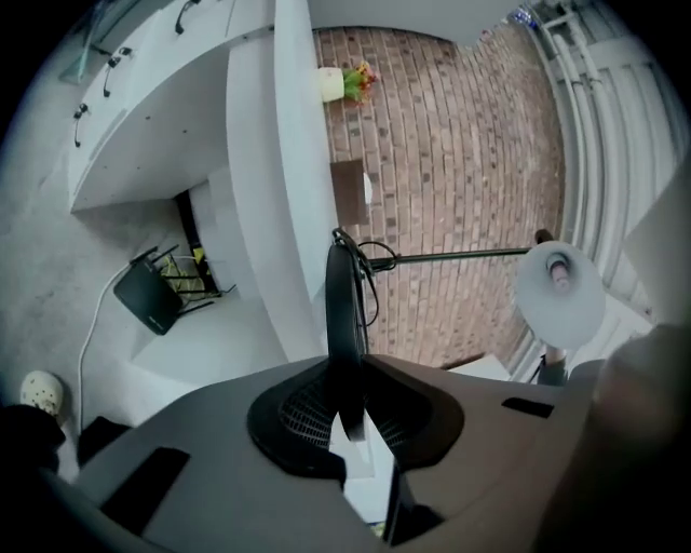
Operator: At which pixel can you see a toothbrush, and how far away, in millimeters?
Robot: no toothbrush in view
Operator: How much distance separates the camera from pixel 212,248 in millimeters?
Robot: 587
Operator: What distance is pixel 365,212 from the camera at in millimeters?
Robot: 481
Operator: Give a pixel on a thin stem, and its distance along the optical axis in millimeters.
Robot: 454,256, 205 millimeters
